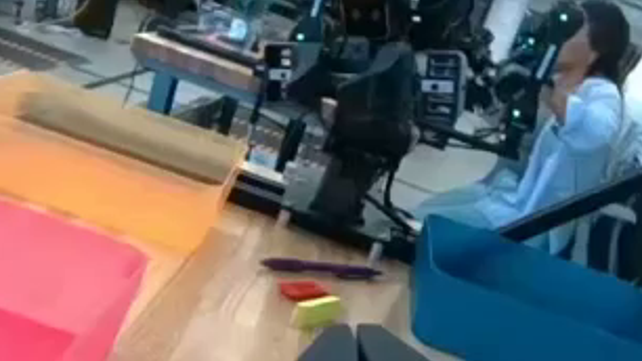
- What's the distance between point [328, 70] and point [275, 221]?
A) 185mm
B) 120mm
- A
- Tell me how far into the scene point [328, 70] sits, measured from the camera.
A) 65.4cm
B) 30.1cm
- A
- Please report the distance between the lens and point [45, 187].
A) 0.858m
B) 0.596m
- B
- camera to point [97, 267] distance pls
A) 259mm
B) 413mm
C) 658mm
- B
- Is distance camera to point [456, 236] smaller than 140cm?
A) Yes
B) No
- A
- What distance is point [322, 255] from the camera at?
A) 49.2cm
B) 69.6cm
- B
